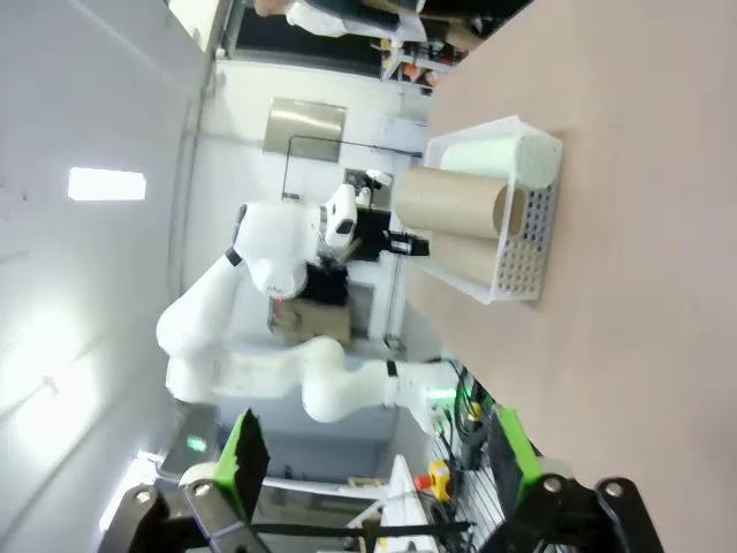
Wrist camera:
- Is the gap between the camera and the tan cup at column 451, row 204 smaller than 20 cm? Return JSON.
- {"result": false}
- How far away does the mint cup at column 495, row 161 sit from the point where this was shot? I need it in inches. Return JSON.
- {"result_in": 17.9}
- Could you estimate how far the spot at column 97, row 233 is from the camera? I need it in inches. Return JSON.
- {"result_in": 88.9}
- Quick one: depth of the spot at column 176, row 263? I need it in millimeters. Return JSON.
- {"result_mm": 3876}
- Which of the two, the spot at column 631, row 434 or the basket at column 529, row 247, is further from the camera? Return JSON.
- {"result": "basket at column 529, row 247"}
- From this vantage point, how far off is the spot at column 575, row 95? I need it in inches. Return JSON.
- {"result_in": 16.1}
